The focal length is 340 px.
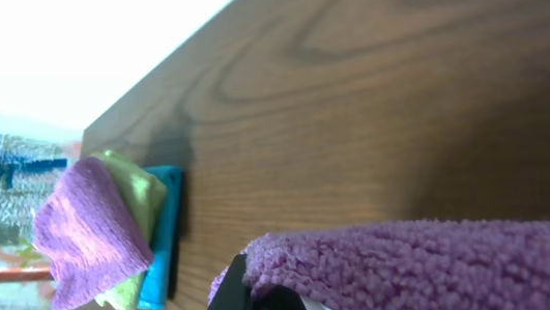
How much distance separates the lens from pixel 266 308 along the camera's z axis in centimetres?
6.6

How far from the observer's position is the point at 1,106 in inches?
29.81

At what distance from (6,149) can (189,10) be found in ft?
2.487

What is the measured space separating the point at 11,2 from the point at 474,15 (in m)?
0.521

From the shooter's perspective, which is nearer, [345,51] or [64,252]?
[345,51]

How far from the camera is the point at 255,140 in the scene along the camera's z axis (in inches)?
11.35

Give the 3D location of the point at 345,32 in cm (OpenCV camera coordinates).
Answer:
(4.8, -8.5, 23.6)

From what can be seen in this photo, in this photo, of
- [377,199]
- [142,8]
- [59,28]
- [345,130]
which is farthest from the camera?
[59,28]

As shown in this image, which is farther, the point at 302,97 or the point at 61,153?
the point at 61,153

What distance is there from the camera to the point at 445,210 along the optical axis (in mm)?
168

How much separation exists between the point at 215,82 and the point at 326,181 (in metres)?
0.191

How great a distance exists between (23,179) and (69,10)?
0.646 meters

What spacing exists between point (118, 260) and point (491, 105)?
314mm

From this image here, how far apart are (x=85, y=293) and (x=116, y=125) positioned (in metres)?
0.361

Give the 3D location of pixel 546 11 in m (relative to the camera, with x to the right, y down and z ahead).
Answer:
(0.117, -0.062, 0.154)

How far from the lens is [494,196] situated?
155 millimetres

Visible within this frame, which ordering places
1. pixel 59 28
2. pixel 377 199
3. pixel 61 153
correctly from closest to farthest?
pixel 377 199
pixel 59 28
pixel 61 153

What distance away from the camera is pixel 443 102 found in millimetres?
179

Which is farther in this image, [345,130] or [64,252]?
[64,252]

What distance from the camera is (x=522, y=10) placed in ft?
0.526

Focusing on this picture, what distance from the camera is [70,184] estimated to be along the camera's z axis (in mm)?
313

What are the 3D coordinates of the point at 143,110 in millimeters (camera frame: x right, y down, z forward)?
(-207, -70, 516)

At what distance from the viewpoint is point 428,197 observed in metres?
0.175
